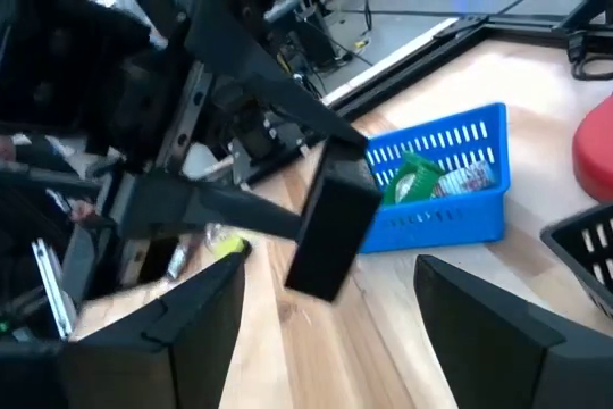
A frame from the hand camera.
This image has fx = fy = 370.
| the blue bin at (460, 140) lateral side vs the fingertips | right |
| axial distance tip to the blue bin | 9.1 inches |
